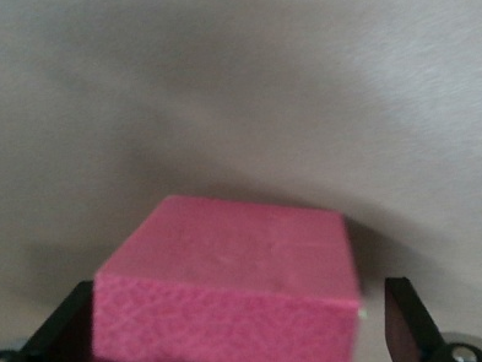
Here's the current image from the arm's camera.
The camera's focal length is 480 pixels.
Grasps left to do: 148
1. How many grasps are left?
There are 148 grasps left to do.
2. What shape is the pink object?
It is a box-like block with flat faces and straight edges.
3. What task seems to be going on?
Picking up a pink block
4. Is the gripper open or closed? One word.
Open
